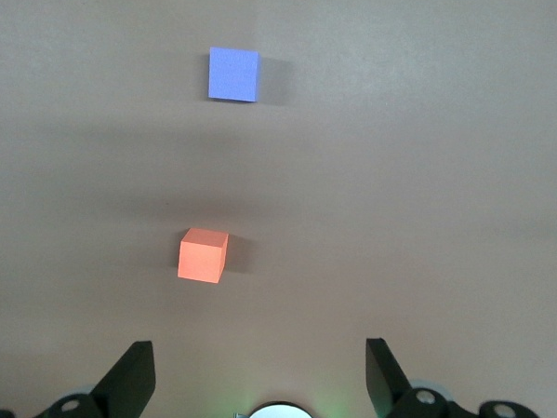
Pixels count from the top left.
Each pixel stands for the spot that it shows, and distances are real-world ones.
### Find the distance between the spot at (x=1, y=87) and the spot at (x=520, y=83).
About 29.0 in.

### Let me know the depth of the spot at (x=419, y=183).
About 21.6 in.

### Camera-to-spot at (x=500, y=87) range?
About 19.8 in.

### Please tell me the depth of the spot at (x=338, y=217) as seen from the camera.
About 22.3 in.

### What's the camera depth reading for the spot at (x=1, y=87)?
About 20.4 in.

